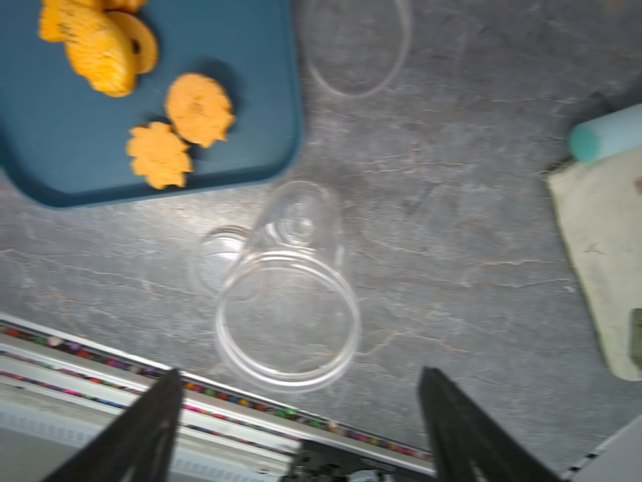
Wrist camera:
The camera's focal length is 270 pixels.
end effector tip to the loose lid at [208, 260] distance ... 16 centimeters
